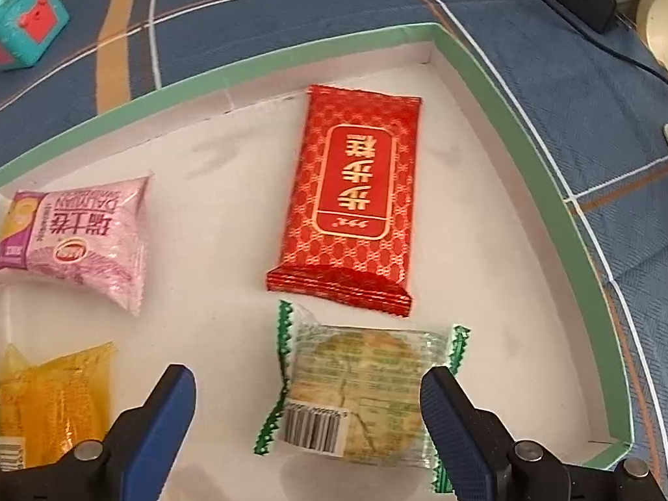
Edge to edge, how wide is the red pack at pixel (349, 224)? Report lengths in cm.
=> Approx. 5.3 cm.
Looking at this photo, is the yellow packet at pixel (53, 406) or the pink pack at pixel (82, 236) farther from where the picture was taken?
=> The pink pack.
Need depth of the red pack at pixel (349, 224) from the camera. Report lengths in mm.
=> Approx. 166 mm.
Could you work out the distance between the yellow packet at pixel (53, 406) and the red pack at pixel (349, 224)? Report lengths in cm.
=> Approx. 14.4 cm.
